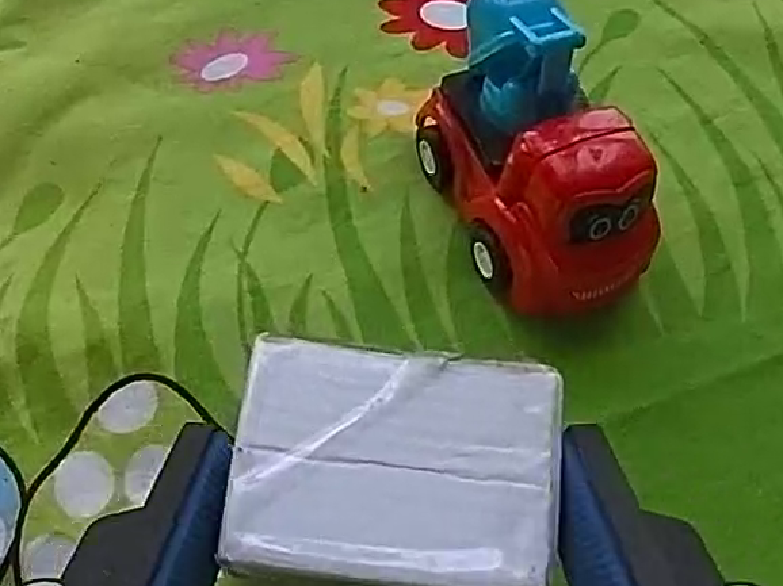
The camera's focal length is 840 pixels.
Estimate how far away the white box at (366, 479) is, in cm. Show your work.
Actual size ≈ 4.3 cm
Edge pixels: (230, 466), (559, 499)
Size in pixels = √((559 − 230)² + (499 − 466)²) = 331 px
Distance from the camera = focal length × actual size ÷ size in pixels = 840 × 4.3 ÷ 331 = 10.9 cm
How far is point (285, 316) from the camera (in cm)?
15.7
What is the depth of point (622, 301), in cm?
16.7
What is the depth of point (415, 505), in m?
0.103
